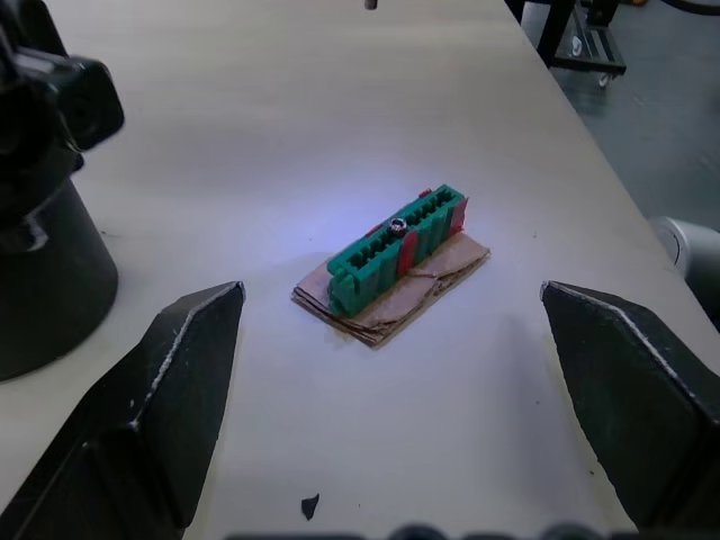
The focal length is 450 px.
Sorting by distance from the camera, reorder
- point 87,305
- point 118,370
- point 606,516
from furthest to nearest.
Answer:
point 87,305 → point 606,516 → point 118,370

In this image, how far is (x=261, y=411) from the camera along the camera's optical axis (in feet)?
0.323

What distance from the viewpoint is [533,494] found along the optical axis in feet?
0.286

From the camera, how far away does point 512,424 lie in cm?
9.7

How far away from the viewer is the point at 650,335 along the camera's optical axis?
71 mm

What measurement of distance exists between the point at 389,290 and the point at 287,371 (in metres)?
0.034

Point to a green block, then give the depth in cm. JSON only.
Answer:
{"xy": [397, 248], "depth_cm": 11.5}

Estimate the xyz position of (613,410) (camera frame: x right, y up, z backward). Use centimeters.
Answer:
(4.2, -2.4, -7.5)

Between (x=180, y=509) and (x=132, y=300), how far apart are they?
6.7cm

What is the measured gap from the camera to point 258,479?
0.291 ft

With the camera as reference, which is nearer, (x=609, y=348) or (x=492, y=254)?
(x=609, y=348)

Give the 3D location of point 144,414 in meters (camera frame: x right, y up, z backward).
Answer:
(-0.028, -0.019, -0.058)

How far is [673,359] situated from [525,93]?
0.537 ft

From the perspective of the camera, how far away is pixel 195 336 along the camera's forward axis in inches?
2.90

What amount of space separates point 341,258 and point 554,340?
0.184ft

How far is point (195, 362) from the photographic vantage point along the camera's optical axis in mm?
72

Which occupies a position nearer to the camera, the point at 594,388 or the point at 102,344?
the point at 594,388

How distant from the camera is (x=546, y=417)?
3.85 inches
